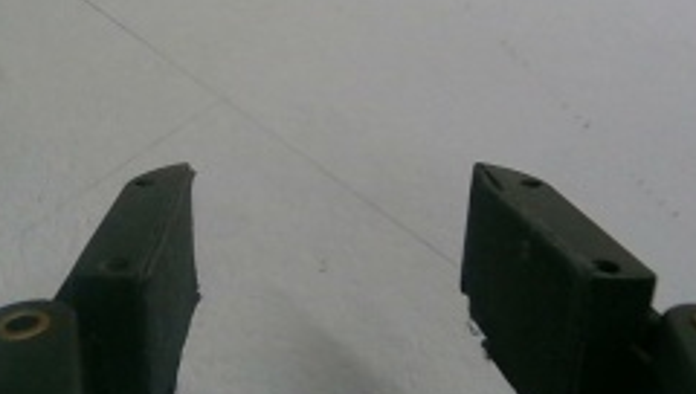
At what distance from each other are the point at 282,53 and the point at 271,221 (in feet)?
0.216

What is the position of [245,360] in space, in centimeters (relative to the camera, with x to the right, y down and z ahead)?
(-2.2, 3.5, 13.3)

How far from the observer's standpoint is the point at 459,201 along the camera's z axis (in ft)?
0.558

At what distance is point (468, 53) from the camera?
0.689 ft

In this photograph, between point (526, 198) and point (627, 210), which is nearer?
point (526, 198)

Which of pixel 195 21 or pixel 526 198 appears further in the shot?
pixel 195 21

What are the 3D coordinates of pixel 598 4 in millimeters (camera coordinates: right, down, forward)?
(90, -71, 239)

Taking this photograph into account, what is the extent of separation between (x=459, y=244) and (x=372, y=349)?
0.038 m

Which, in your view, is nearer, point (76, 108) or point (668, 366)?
point (668, 366)

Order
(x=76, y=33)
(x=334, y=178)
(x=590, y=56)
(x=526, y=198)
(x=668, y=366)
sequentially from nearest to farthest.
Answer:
1. (x=668, y=366)
2. (x=526, y=198)
3. (x=334, y=178)
4. (x=76, y=33)
5. (x=590, y=56)

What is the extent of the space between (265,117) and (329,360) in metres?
0.074

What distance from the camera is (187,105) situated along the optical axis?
17.8 centimetres

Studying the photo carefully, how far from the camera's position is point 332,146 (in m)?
0.176

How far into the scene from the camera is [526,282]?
8.5 centimetres

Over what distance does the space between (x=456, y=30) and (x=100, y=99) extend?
120 mm

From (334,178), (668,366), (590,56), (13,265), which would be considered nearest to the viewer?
(668,366)

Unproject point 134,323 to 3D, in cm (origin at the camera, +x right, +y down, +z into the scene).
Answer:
(-2.4, 1.4, 6.8)

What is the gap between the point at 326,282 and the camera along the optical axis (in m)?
0.149

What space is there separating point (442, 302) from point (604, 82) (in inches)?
4.12

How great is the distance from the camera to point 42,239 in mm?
143

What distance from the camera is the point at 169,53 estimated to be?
190mm

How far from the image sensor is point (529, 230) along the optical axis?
0.084 m

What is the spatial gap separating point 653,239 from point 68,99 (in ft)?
0.534
